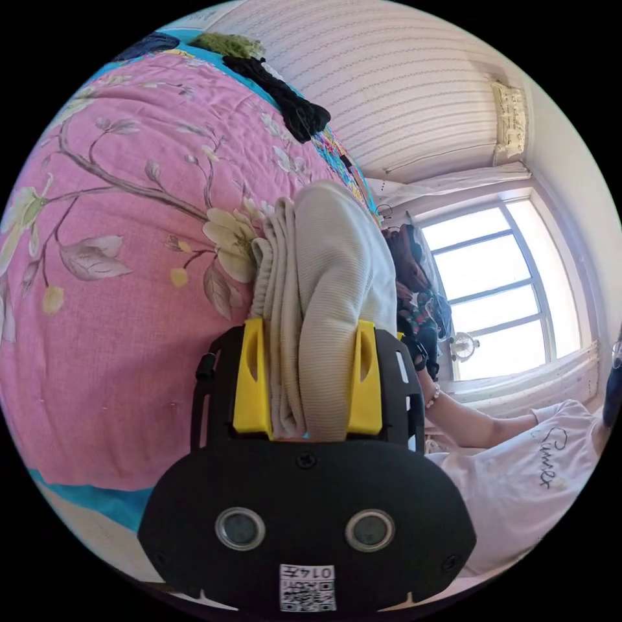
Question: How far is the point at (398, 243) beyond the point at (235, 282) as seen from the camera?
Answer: It's 60.1 centimeters deeper.

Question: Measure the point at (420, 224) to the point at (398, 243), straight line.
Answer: Around 172.5 centimeters.

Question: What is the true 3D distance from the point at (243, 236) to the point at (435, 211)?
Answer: Estimated: 248.7 centimeters.

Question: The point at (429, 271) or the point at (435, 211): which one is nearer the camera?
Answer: It's the point at (429, 271).

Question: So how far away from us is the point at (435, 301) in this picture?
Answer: Approximately 79.6 centimeters.

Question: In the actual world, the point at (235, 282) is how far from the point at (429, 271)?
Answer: 91.2 centimeters or so.

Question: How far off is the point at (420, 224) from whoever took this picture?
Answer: The camera is 191.8 centimeters from the point at (420, 224).

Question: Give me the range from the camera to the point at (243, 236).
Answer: Somewhere near 18.4 centimeters.

